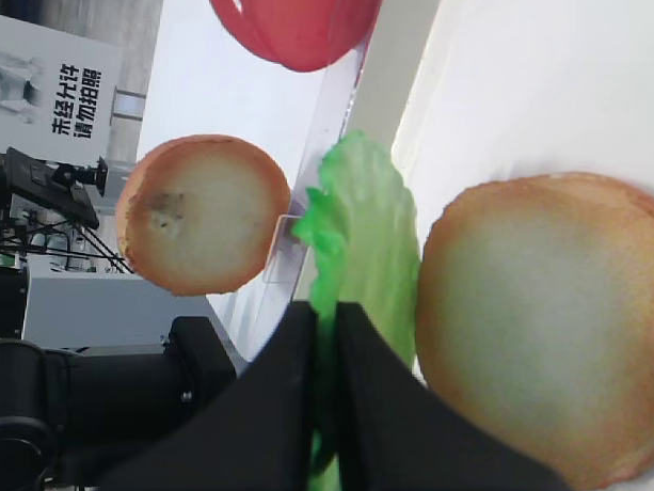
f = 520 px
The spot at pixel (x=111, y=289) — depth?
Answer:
~84.4 centimeters
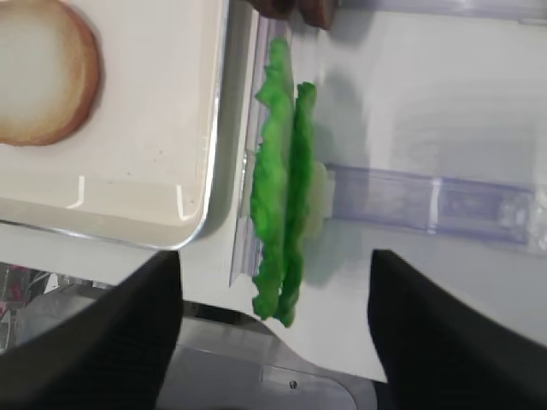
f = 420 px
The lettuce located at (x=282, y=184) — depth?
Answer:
~13.9 centimeters
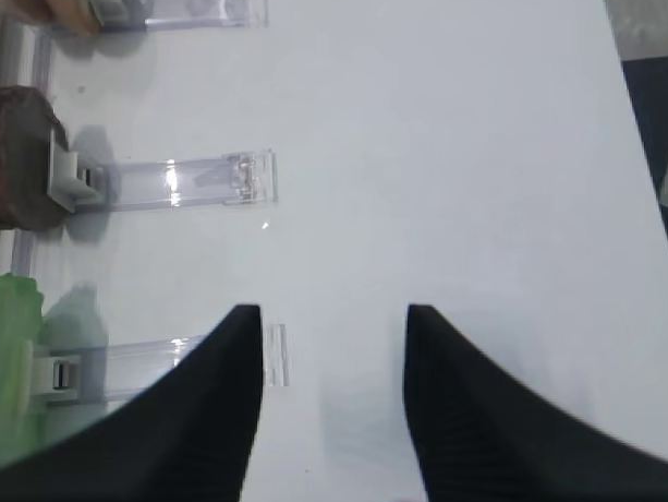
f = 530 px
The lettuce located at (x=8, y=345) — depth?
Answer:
~28.2 centimeters
